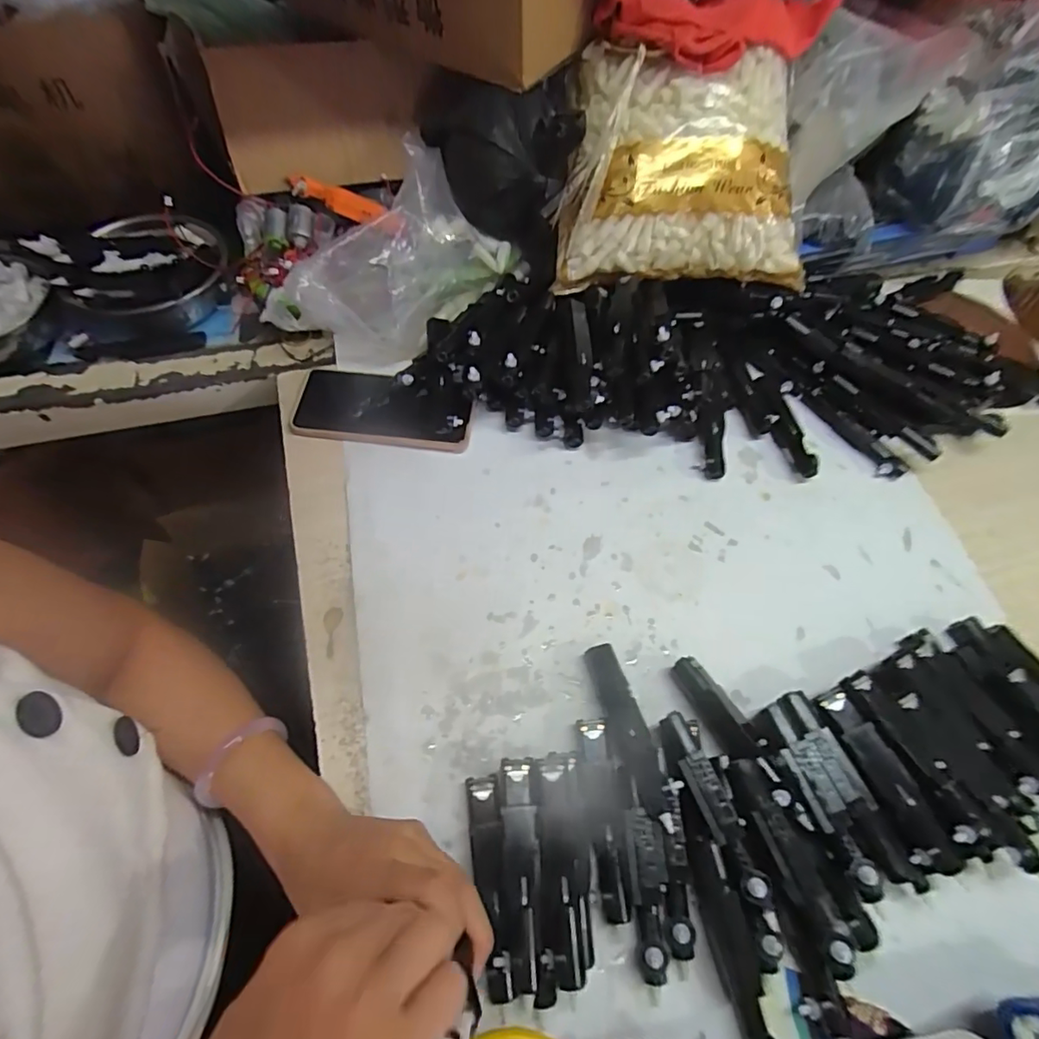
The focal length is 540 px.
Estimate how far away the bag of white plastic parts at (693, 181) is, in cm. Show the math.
Endpoints: (556, 274), (803, 274)
True span ~ 23.2 cm
Span in the image = 803 - 556 = 247 px
Distance = focal length * true span / span in the image = 540 * 23.2 / 247 = 50.7 cm
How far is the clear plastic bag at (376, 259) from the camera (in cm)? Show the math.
Endpoints: (437, 150), (282, 329)
True span ~ 23.0 cm
Span in the image = sqrt((437 - 282)**2 + (329 - 150)**2) = 237 px
Distance = focal length * true span / span in the image = 540 * 23.0 / 237 = 52.4 cm
